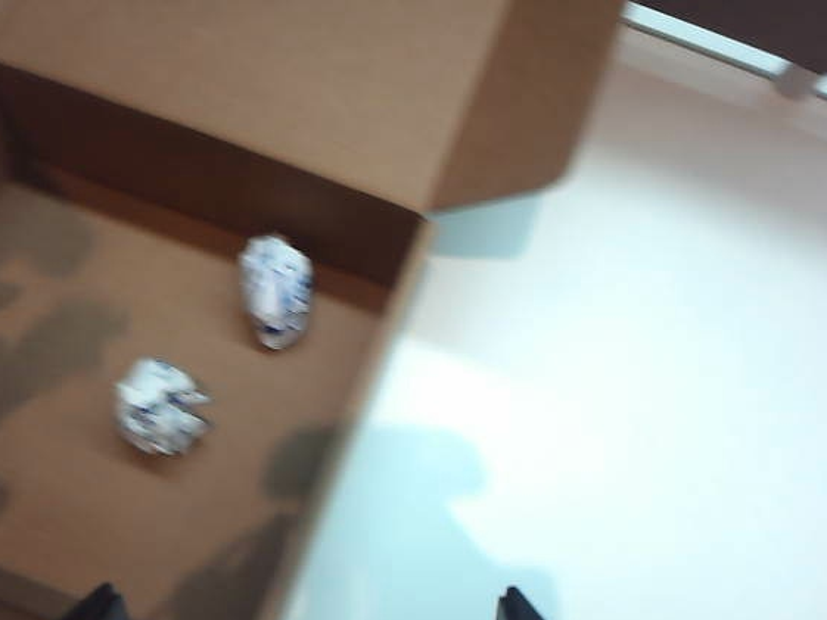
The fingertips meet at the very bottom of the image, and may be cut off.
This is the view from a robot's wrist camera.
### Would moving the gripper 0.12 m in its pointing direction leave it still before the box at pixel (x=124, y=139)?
yes

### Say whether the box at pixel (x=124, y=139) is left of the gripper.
yes

